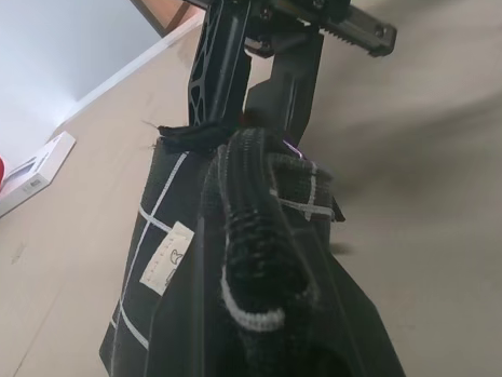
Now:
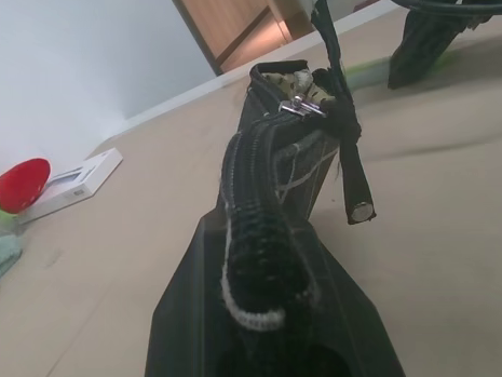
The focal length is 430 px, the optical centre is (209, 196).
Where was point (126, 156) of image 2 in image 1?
[79, 138]
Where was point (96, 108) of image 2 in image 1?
[43, 94]
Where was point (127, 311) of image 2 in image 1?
[87, 292]
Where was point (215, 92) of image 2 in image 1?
[162, 53]
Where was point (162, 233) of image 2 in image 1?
[115, 209]
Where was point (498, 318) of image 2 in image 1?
[421, 233]
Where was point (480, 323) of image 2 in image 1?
[406, 241]
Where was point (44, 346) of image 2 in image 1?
[14, 341]
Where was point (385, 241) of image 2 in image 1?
hidden
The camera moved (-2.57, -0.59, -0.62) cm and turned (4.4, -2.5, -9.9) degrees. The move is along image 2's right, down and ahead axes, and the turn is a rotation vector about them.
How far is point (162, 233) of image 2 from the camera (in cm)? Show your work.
In image 1: (115, 209)
Lens distortion: small
Without the rotation = (115, 209) rotated by (-4.4, 2.5, 9.9) degrees = (130, 227)
Shift in x = 130 - 162 = -32 px
Pixels from centre = 130 - 209 = -79 px
Depth = (focal length × move right - pixels from centre × move ahead) / shift = (430 × (-2.57) - (-79) × (-0.62)) / (-32) = (-1105.1 - 48.98) / (-32) = -1154.08 / (-32) = 36.1 cm
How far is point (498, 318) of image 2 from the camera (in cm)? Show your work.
In image 1: (421, 233)
Lens distortion: small
Without the rotation = (421, 233) rotated by (-4.4, 2.5, 9.9) degrees = (435, 307)
Shift in x = 435 - 498 = -63 px
Pixels from centre = 435 - 209 = 226 px
Depth = (focal length × move right - pixels from centre × move ahead) / shift = (430 × (-2.57) - 226 × (-0.62)) / (-63) = (-1105.1 - (-140.12)) / (-63) = -964.98 / (-63) = 15.3 cm
